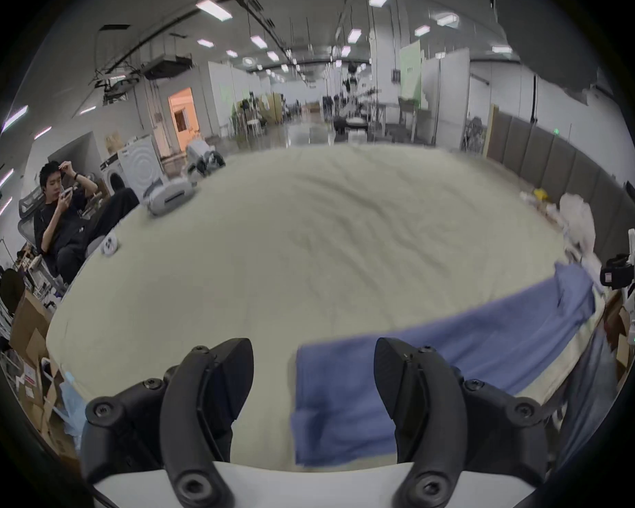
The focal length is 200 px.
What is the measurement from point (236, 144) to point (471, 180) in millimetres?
5051

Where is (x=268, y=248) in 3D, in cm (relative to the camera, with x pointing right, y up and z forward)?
(-8.6, 1.0, 33.0)

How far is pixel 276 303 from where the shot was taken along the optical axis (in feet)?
0.817

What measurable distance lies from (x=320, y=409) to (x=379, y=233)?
288 mm

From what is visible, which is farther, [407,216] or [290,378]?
[407,216]

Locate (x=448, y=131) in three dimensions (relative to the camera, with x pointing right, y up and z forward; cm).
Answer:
(206.7, 190.6, 219.3)

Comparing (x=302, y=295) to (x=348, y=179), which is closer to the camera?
(x=302, y=295)

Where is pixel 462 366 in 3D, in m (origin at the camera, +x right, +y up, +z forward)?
(0.168, -0.129, 0.159)

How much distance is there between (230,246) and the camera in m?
0.342

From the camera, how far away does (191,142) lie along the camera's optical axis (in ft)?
2.238

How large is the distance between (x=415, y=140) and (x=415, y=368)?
433.7 cm

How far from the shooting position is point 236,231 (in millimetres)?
374

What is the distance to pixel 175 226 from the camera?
421 mm

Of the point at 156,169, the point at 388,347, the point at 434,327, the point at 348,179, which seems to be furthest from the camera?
the point at 156,169

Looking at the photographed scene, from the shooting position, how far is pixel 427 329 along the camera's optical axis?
200mm

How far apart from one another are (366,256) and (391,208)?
169mm

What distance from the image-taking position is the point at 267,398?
6.37 inches

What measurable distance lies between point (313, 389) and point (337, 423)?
0.145 feet

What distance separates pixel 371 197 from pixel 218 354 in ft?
1.470

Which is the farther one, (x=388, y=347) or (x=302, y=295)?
(x=302, y=295)

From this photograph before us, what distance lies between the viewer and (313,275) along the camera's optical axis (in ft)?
0.921

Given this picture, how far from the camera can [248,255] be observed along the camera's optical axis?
32.0 centimetres

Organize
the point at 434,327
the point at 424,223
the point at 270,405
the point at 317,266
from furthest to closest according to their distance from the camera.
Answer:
the point at 424,223, the point at 317,266, the point at 434,327, the point at 270,405
